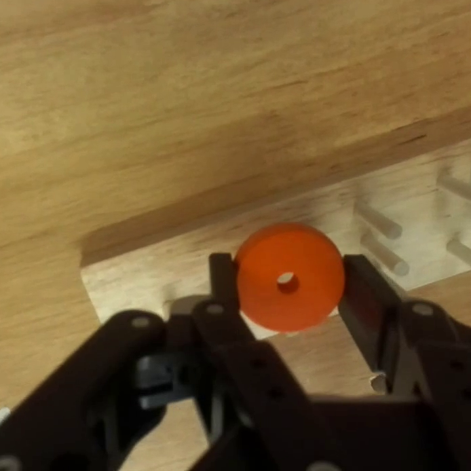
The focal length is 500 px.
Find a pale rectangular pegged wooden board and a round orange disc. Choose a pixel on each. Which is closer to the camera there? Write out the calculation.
Pale rectangular pegged wooden board: pixel (154, 274), depth ≈ 19.0 cm
Round orange disc: pixel (290, 310), depth ≈ 15.8 cm
Compare the depths: 15.8 < 19.0
Answer: round orange disc
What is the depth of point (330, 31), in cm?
17.6
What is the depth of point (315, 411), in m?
0.082
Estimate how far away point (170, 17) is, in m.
0.169
